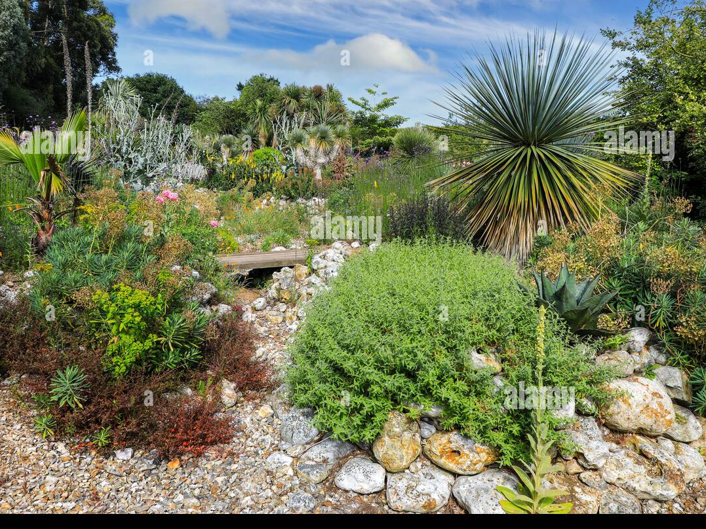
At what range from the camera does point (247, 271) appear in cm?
670

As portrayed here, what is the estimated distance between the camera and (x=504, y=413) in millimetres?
3433

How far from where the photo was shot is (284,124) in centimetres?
1984

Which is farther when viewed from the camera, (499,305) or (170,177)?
(170,177)

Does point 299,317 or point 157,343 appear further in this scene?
point 299,317

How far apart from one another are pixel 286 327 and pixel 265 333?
0.26m

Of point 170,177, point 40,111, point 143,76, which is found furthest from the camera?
point 143,76

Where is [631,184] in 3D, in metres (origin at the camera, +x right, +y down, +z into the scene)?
(3.99, -1.14, 7.13)

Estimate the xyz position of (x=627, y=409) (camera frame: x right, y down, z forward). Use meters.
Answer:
(2.06, 1.09, 3.76)

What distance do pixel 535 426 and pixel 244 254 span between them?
5415 millimetres

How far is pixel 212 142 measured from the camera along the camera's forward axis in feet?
57.8

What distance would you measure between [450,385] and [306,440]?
3.99ft

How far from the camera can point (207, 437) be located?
3.73 m

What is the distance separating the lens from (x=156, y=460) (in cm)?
356

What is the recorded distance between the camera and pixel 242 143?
58.0ft

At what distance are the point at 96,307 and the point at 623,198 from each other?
6936mm

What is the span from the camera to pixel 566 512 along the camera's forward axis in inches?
119

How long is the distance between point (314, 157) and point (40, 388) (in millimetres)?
12084

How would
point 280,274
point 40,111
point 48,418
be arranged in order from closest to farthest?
point 48,418 < point 280,274 < point 40,111

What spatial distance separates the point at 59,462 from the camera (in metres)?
3.41

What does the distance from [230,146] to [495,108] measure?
11611 millimetres

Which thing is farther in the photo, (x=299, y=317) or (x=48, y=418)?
(x=299, y=317)

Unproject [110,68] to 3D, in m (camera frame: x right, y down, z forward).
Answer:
(-15.78, -12.77, 31.79)
